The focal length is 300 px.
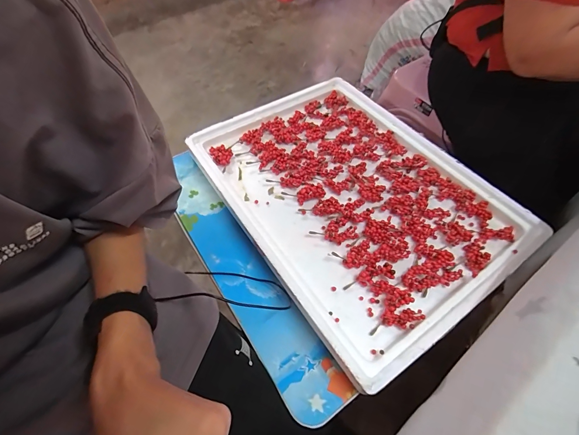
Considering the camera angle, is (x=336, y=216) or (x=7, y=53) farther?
(x=336, y=216)

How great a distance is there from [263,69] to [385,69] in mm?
694

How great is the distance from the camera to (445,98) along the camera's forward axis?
2.955ft

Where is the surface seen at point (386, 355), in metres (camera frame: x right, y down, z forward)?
(0.137, 0.194, 0.417)

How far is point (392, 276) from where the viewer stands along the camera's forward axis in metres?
0.485

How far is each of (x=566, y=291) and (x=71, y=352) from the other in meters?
0.541

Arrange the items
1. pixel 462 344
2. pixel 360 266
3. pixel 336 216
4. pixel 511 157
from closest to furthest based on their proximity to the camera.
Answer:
pixel 462 344
pixel 360 266
pixel 336 216
pixel 511 157

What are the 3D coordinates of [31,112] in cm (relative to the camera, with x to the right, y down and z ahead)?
(-16.8, -6.8, 19.3)

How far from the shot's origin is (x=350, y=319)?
467 mm

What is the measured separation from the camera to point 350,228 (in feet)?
1.797

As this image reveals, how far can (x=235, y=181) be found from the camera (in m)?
0.626

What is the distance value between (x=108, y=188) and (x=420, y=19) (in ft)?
5.082

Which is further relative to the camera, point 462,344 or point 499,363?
point 462,344

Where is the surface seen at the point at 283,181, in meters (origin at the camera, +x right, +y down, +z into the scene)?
(-0.013, -0.075, 0.613)

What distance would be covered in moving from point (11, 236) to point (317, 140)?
1.887ft

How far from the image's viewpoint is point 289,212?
0.581 metres

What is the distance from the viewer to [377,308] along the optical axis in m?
0.471

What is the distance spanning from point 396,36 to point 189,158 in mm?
1248

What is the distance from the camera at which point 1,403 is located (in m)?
0.282

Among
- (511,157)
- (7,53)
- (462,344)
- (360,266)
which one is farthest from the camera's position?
(511,157)

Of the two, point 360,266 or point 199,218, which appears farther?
point 199,218

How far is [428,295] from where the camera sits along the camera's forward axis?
48.2cm

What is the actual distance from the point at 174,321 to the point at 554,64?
796 millimetres
